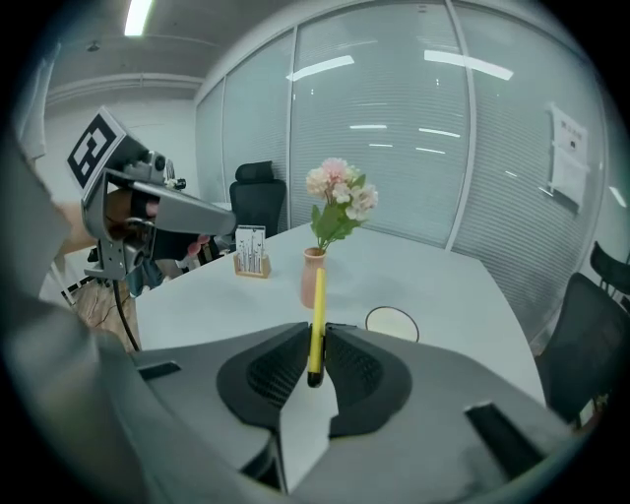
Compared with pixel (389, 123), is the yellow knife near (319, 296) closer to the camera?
yes
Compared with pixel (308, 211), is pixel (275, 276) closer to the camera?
yes
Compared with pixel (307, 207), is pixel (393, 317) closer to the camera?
yes
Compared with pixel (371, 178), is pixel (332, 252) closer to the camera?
yes
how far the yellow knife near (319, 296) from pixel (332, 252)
Looks like 0.454 meters.
